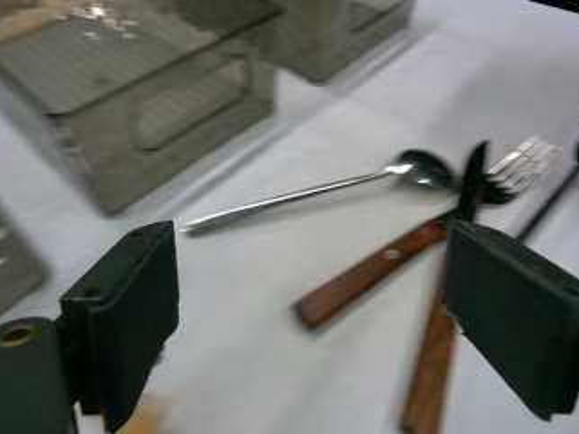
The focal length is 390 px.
Kindly provide the distance between the spoon at (304, 190) and the wooden handle at (368, 272). (in centimeters) Just the number. -> 6.6
Which sits closer to the camera, the wooden handle at (368, 272) or the spoon at (304, 190), in this frame? -> wooden handle
Report the depth value at the point at (337, 241). (in centimeters) Just the number. -> 22.9
The point at (440, 107) is how far from the camera in centimeters? Just the number. -> 31.2
Please report how much more distance separates the camera from the point at (308, 241) than from the point at (447, 335). (in centimeters) Just the number. -> 4.2
The point at (391, 87) vs the point at (534, 335): is the first one farther from the camera? -> yes
In this picture, how far from the camera is the point at (246, 230) in centimeters? Just the number. -> 23.1
